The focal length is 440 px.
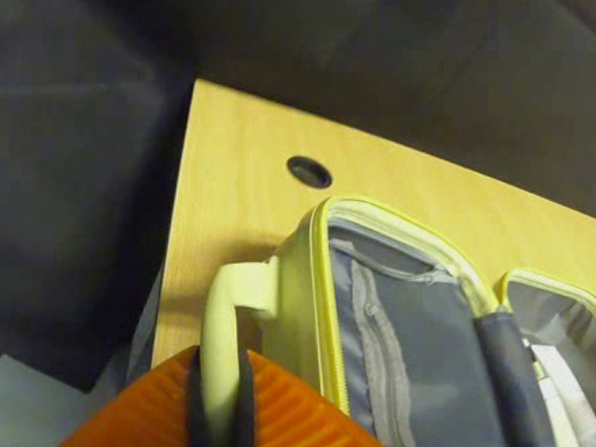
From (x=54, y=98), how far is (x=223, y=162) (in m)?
0.228

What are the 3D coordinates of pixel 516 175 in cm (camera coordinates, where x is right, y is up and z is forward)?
(38.8, 8.2, 69.4)

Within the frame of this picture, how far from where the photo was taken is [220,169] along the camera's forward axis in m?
0.442

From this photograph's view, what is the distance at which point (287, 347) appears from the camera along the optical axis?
0.634 feet

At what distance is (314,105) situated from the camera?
58.6 cm

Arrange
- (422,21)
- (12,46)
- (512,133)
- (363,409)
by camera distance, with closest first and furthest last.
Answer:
(363,409) → (12,46) → (422,21) → (512,133)

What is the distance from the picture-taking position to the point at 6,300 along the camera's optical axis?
1.810 ft

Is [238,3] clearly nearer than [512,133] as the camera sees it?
Yes

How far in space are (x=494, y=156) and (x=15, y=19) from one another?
0.720 m

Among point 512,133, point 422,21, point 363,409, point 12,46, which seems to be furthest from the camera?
point 512,133

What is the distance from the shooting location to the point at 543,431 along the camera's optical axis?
0.868ft

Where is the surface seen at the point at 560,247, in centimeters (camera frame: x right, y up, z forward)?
(45.8, -6.0, 65.9)

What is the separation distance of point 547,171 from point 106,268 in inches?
30.63

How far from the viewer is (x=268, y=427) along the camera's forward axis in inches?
3.99

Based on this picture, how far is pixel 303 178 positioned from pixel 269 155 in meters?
0.050

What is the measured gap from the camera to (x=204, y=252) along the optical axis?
34.7 centimetres

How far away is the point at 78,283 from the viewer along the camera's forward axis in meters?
0.630

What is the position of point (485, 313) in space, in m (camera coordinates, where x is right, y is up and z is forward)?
(0.171, -0.094, 0.362)

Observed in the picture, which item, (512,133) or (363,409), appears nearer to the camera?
(363,409)

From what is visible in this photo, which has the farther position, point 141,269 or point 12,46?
point 141,269

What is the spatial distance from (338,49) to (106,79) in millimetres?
294

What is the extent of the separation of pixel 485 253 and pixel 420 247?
0.843ft

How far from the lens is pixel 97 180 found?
548 millimetres
